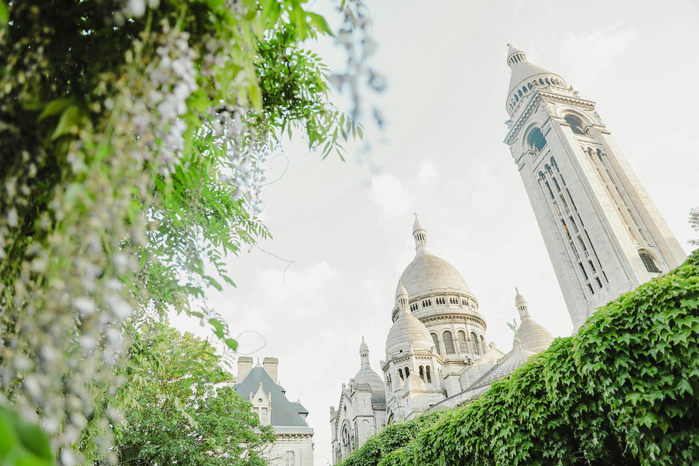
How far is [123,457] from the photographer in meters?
21.5

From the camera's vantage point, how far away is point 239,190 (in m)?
4.59

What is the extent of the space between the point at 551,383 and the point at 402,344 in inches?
2183

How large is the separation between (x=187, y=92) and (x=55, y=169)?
0.84 m

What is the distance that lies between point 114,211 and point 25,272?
65 centimetres

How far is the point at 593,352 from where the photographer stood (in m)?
8.95

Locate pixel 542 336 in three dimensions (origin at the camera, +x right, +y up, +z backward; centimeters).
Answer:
(2982, -1593, -6631)

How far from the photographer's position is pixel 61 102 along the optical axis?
1937 millimetres

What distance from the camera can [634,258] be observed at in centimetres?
4172

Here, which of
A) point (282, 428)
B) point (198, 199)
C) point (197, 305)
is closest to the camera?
point (197, 305)

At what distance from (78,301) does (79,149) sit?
2.29 ft

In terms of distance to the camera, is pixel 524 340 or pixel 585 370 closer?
pixel 585 370

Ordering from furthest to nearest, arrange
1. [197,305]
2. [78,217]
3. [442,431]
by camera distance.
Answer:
[442,431]
[197,305]
[78,217]

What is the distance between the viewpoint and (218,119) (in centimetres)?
368

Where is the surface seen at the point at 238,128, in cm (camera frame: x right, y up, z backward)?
(-96, 90, -371)

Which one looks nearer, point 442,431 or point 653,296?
point 653,296

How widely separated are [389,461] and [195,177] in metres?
19.5

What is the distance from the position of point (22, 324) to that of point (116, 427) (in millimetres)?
6529

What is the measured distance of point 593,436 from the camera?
9.47 meters

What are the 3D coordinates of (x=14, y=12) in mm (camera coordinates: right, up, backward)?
(-1802, 1186, -2312)

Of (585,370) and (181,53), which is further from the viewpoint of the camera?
(585,370)

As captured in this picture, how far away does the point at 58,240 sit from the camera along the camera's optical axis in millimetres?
1945

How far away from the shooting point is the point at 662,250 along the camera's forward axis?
145ft
